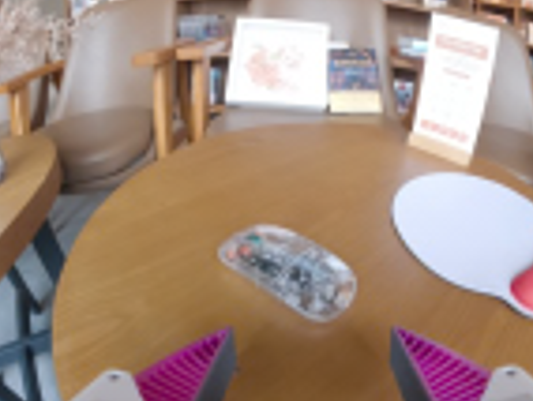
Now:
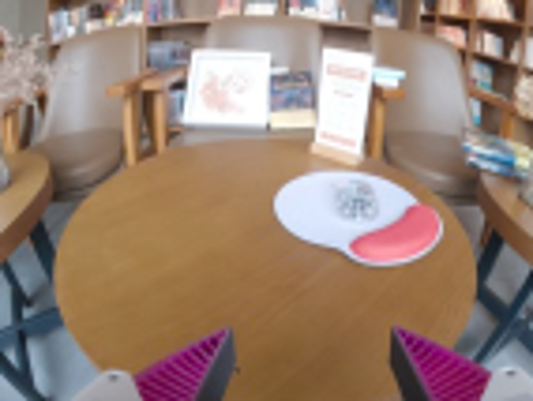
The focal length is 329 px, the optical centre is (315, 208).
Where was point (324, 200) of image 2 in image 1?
[453, 216]
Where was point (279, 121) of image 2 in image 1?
[340, 103]
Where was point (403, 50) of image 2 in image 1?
hidden
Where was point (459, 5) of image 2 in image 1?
out of view
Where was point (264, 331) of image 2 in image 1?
out of view
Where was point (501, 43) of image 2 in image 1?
out of view
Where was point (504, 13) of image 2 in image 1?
out of view
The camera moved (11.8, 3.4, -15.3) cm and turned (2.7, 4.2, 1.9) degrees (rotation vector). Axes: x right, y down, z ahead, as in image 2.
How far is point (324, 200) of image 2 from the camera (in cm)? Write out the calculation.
In image 1: (453, 216)
Lens distortion: too large to triangulate
Depth by eye ≈ 51.8 cm
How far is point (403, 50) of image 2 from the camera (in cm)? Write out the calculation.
In image 1: hidden, so can't triangulate
Depth by eye ≈ 120.9 cm
